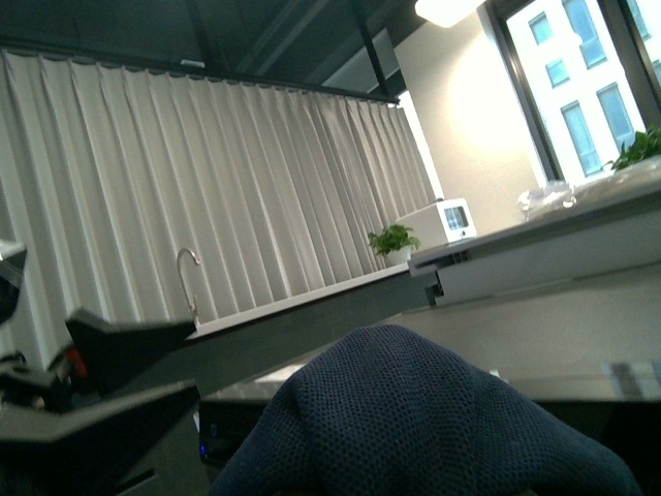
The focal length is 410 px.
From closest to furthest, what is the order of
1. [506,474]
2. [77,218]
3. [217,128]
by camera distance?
1. [506,474]
2. [77,218]
3. [217,128]

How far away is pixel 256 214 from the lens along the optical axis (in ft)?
7.568

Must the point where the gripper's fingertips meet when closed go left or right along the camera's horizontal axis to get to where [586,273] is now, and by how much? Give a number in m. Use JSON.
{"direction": "right", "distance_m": 0.417}

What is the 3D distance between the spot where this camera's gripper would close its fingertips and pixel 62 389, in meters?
0.222

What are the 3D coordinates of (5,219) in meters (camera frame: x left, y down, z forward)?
(1.263, -0.130, 1.581)

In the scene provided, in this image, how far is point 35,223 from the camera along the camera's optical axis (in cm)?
164.0

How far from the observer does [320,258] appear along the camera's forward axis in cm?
251.3

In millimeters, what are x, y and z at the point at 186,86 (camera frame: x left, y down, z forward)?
(812, -939, 2299)

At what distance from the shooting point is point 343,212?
2.792 metres

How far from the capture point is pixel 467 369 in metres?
0.076

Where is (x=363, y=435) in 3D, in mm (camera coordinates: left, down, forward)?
(-5, 29, 64)

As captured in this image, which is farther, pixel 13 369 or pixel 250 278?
pixel 250 278

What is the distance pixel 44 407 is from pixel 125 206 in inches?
72.89

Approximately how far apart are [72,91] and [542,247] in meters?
2.087

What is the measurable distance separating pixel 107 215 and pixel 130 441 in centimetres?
187.5

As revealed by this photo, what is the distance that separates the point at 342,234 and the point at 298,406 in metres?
2.642

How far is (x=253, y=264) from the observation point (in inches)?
86.15

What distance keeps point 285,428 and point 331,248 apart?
2.530m

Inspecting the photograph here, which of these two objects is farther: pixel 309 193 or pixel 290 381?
pixel 309 193

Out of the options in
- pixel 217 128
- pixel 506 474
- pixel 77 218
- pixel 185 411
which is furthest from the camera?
pixel 217 128

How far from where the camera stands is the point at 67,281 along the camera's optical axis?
1.639 meters

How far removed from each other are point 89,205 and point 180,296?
551mm

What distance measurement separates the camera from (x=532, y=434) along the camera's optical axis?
0.227 ft

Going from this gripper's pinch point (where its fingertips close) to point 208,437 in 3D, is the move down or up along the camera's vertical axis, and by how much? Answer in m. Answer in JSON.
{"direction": "down", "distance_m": 0.242}

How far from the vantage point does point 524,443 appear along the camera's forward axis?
6.7cm

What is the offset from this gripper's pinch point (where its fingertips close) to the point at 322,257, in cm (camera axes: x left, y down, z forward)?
(5.8, 0.6, 242.8)

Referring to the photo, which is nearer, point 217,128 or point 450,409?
point 450,409
